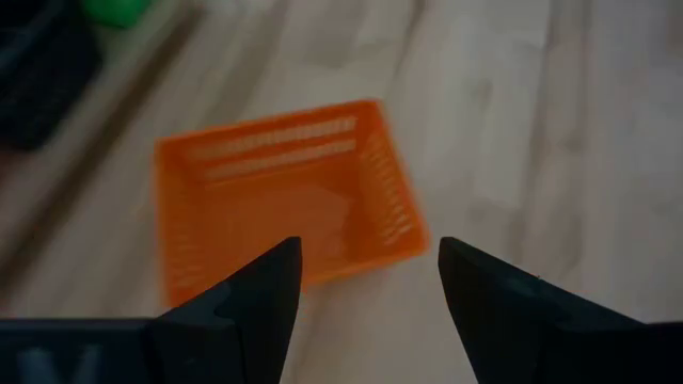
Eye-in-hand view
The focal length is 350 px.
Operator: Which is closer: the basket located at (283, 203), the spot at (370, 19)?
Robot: the basket located at (283, 203)
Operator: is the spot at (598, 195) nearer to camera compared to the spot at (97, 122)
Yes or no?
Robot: no
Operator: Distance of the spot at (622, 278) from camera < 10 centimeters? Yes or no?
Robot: no
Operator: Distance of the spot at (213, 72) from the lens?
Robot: 31 centimeters
